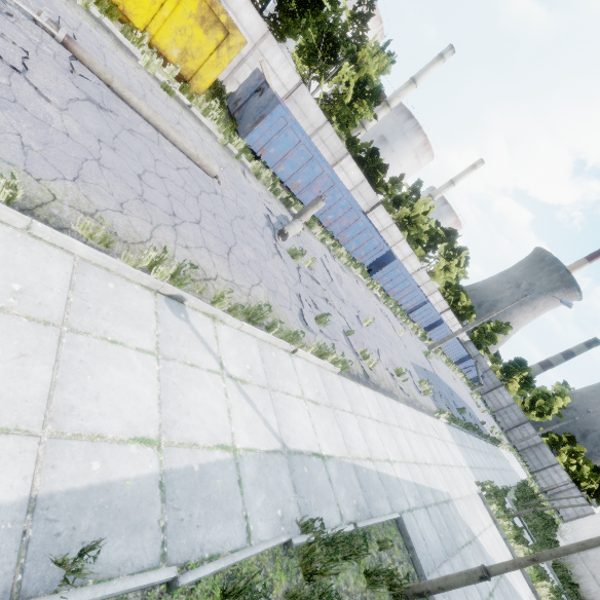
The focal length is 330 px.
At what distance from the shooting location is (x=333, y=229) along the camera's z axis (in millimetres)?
19097

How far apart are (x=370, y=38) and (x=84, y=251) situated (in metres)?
56.0

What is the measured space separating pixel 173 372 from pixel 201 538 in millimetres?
1679

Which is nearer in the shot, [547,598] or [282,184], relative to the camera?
[547,598]

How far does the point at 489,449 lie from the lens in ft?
77.0

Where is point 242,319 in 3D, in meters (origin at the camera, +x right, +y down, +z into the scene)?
(-1.01, 0.34, 5.77)

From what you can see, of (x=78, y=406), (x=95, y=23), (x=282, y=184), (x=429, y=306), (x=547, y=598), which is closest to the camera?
(x=78, y=406)

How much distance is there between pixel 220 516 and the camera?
3164mm

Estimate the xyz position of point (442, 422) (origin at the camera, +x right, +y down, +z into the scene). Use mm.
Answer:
(6499, 5638, 15040)

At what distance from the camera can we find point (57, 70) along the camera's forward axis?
18.1 feet

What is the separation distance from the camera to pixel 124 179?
5289 mm

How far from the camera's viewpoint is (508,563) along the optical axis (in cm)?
428

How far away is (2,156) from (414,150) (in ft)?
218

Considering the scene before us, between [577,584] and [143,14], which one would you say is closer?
[143,14]

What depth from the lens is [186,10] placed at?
10266mm

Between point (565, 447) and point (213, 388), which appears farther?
point (565, 447)

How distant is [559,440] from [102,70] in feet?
203

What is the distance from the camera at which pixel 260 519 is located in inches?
139

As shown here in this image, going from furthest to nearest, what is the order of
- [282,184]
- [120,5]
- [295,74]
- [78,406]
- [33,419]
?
[295,74] > [282,184] > [120,5] > [78,406] > [33,419]

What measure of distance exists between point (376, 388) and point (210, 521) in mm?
7483

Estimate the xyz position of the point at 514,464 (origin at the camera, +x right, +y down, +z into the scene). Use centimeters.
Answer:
(2072, 1601, 3187)

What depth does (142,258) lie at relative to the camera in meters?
4.11

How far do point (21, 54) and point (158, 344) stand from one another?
4.96 m
